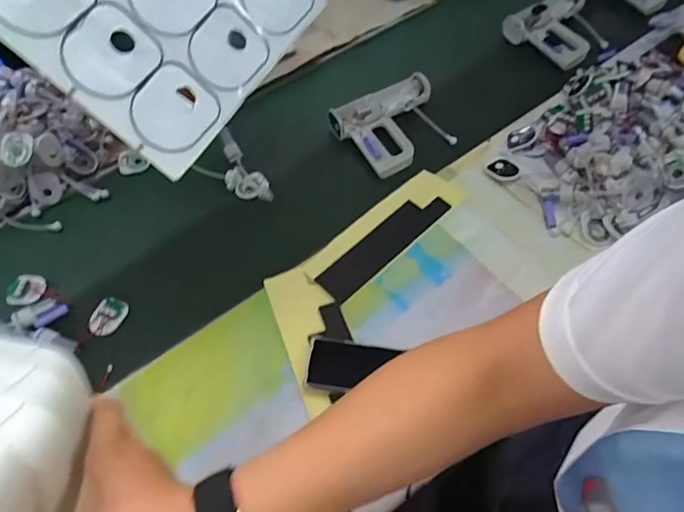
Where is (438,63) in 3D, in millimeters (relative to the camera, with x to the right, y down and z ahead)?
(239, -478, 1198)

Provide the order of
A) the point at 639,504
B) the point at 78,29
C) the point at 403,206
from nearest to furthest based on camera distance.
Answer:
the point at 639,504
the point at 78,29
the point at 403,206

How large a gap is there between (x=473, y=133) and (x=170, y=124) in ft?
2.752

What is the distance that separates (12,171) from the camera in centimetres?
88.6

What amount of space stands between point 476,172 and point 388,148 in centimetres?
16.7

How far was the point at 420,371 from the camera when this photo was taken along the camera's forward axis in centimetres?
30.2

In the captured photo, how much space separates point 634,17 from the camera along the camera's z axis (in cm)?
114.6

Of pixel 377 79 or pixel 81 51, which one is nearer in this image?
pixel 81 51

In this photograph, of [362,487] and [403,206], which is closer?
[362,487]

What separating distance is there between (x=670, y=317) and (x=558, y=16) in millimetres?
1049

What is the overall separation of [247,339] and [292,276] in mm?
120

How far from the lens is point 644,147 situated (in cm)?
76.3

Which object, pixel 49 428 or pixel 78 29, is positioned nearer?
pixel 49 428

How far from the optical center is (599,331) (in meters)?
0.237

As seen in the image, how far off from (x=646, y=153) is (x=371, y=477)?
724 millimetres

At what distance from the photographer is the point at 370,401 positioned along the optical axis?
299 millimetres

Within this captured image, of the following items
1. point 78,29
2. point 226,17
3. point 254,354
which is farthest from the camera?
point 254,354

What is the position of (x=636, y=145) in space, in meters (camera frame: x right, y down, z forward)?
(0.464, -0.175, 0.763)

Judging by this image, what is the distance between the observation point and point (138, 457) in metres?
0.297

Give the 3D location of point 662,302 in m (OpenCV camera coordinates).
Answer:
(0.142, 0.021, 0.215)

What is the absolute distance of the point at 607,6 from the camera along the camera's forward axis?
3.599 ft

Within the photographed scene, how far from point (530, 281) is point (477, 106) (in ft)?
1.441

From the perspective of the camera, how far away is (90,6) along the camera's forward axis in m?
0.287
